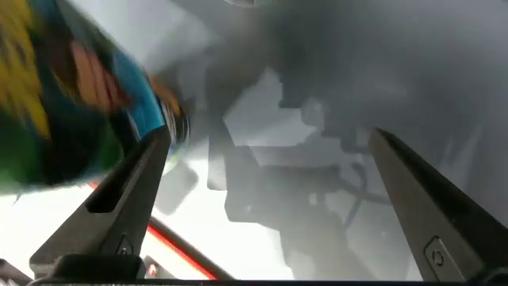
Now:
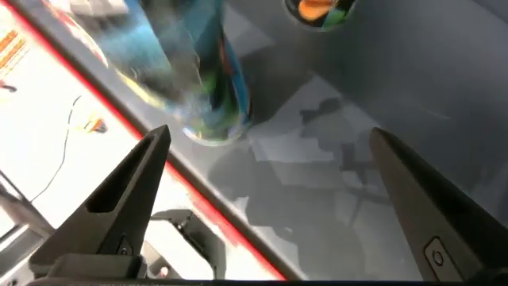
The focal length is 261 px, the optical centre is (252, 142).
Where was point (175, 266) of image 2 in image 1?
[163, 264]
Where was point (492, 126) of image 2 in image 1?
[457, 98]
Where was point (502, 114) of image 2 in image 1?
[466, 82]
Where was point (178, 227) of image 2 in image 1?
hidden
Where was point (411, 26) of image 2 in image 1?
out of view
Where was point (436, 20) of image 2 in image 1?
out of view
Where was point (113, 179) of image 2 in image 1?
on the gripper
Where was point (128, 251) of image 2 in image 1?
on the gripper
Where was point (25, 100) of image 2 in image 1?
out of view
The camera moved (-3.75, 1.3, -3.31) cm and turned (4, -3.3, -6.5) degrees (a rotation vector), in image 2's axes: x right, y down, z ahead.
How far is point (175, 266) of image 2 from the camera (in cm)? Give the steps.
Match in image 1: (163, 264)
Lens distortion: small
With the camera's turn undone = (163, 264) rotated by (-4, 3.3, 6.5) degrees = (162, 274)
Shift in x = 162 − 175 = -13 px
Pixels from centre = 162 − 252 = -90 px
Depth = (focal length × move right − pixels from centre × move ahead) ÷ shift = (261 × (-3.75) − (-90) × (-3.31)) ÷ (-13) = (-978.75 − 297.9) ÷ (-13) = -1276.65 ÷ (-13) = 98.2 cm
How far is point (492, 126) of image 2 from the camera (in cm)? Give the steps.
Match in image 1: (457, 98)
Lens distortion: small
With the camera's turn undone = (457, 98) rotated by (-4, 3.3, 6.5) degrees = (484, 140)
Shift in y = 140 − 126 = 14 px
Pixels from centre = 140 − 142 = -2 px
Depth = (focal length × move down − pixels from centre × move ahead) ÷ shift = (261 × 1.3 − (-2) × (-3.31)) ÷ 14 = (339.3 − 6.62) ÷ 14 = 332.68 ÷ 14 = 23.8 cm
